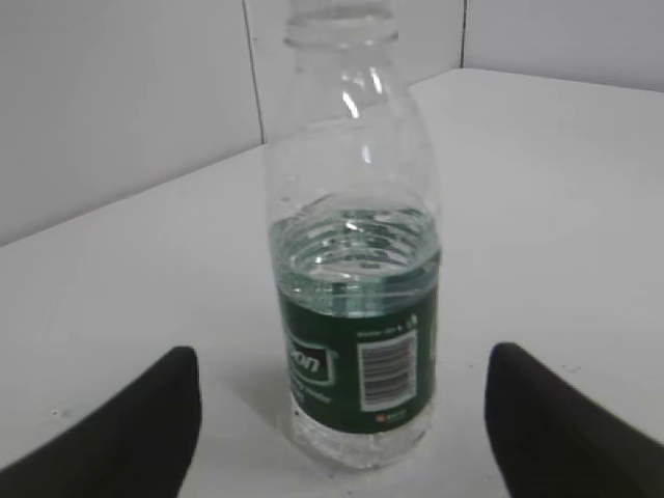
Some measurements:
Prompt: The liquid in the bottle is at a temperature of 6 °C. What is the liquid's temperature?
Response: 6 °C

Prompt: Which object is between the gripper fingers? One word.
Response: Bottle

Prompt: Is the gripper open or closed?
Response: It is open

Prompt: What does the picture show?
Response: A clear plastic bottle with a green label, partly filled with clear liquid, stands on a white surface between two dark gripper fingers.

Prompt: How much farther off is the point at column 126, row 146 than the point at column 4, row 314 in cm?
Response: by 12.5 centimeters

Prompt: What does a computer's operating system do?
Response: It manages the computer's hardware and lets other programs run.

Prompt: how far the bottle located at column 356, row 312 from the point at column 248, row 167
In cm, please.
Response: Straight line: 32.1 centimeters.

